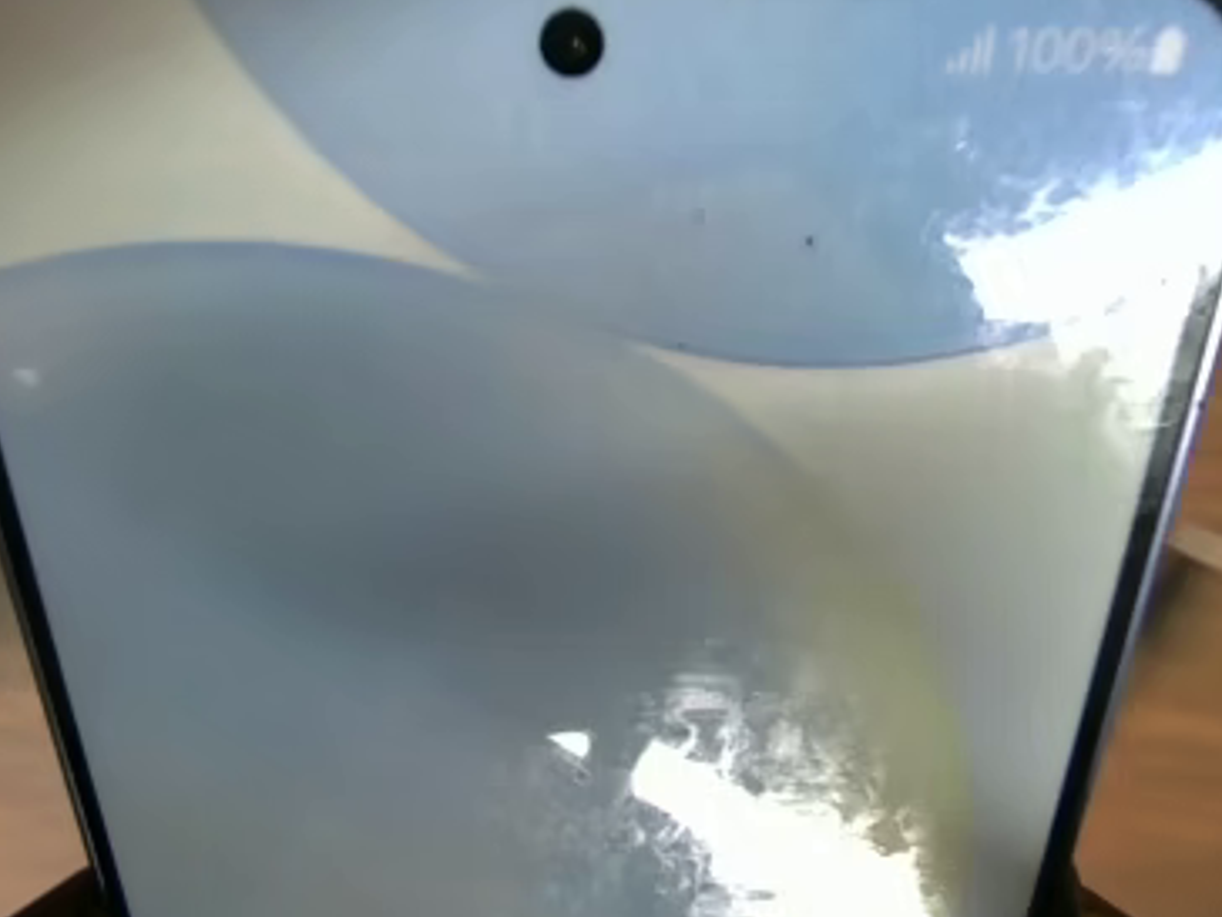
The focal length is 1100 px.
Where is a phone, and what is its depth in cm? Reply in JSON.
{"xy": [579, 307], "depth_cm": 6.4}
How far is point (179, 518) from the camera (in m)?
0.07
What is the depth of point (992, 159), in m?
0.06
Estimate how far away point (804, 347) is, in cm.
6.5
